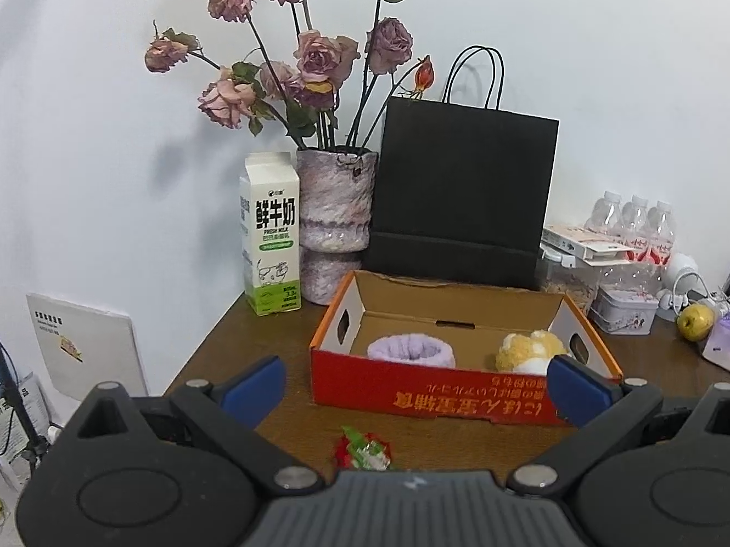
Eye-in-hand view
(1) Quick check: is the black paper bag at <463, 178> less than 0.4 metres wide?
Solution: yes
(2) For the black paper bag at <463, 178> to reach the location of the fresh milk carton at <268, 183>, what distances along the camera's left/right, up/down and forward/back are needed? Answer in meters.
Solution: left 0.265 metres, then down 0.014 metres, then back 0.057 metres
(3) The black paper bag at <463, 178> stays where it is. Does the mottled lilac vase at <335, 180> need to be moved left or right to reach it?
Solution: right
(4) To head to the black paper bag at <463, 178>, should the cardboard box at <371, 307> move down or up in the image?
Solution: up
